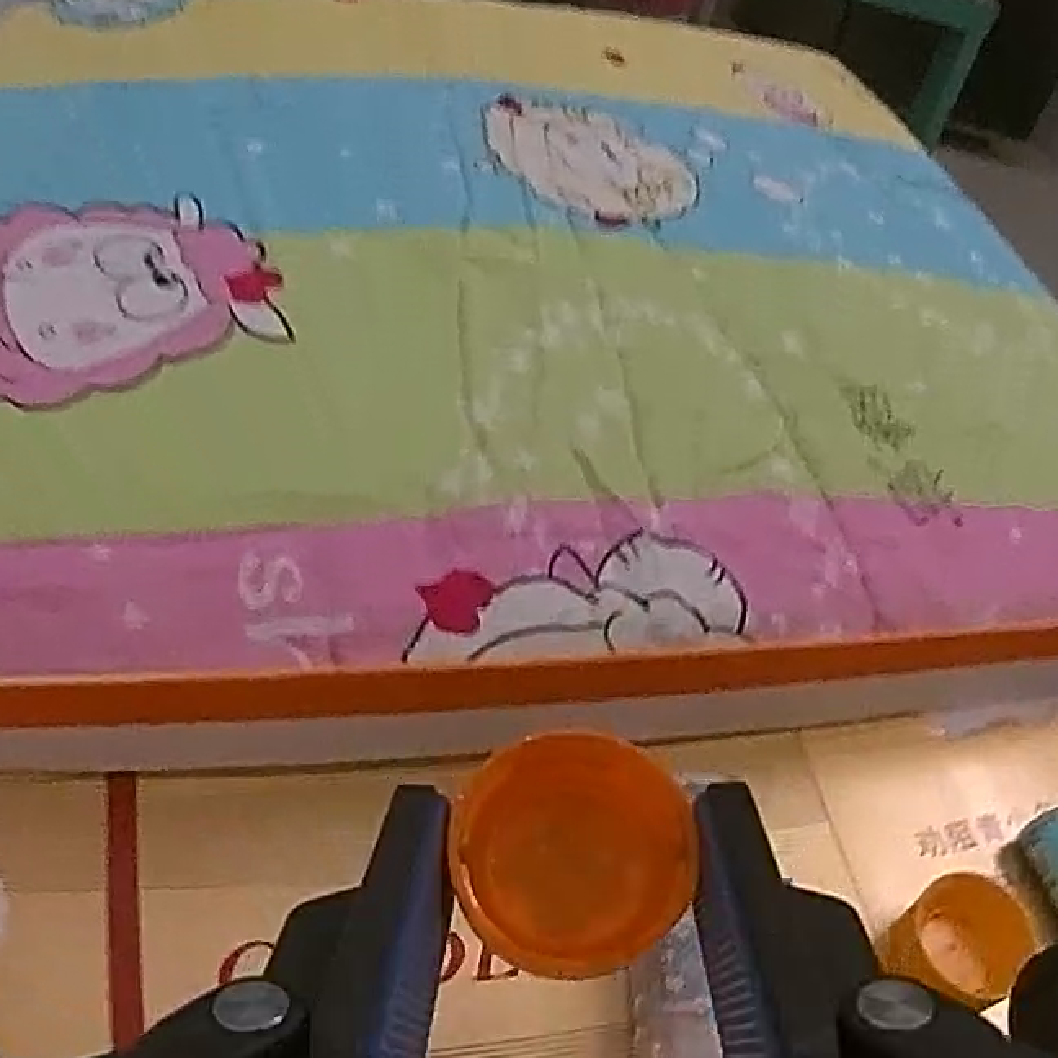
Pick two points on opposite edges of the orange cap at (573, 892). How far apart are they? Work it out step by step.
True size ≈ 3.1 cm
Edges: (573, 732), (573, 980)
Size in pixels = 980 - 732 = 248 px
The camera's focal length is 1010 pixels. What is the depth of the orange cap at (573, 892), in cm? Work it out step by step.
Depth = focal length · true size / size in pixels = 1010 · 3.1 / 248 = 12.6 cm
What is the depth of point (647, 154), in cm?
40.1
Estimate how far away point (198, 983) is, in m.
0.158
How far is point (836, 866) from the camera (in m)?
0.203
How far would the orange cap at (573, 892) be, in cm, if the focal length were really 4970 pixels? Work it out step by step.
Depth = focal length · true size / size in pixels = 4970 · 3.1 / 248 = 62.1 cm
